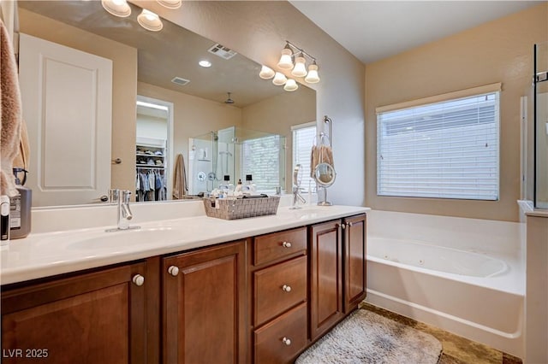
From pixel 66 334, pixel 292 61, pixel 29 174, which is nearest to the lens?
pixel 66 334

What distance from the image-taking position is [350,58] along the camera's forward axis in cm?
299

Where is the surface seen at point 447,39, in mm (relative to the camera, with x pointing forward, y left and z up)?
(2652, -1881, 1547)

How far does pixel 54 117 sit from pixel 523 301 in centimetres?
272

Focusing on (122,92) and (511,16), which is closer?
(122,92)

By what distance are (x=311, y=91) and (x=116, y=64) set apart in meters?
1.67

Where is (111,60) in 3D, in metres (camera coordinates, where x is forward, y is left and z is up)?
(1.23, 0.82, 0.61)

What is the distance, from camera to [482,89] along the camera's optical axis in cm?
243

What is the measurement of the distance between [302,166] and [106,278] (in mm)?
1848

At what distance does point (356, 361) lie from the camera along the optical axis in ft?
4.78

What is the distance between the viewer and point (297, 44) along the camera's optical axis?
2277 millimetres

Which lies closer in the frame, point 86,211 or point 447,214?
point 86,211

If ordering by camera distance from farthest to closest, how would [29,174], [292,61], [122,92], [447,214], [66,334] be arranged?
[447,214]
[292,61]
[122,92]
[29,174]
[66,334]

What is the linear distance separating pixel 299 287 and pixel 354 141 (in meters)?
2.15

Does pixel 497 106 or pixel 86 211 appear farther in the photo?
pixel 497 106

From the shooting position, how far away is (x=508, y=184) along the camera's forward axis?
2.34m

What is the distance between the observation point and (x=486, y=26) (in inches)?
95.7

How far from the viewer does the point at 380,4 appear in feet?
7.16

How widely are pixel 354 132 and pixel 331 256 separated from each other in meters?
1.89

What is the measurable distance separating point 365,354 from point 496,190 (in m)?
2.09

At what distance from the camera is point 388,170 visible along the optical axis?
3.10 metres

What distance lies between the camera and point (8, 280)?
1.88 ft

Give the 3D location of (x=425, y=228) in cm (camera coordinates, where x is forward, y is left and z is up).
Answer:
(277, -171, -53)
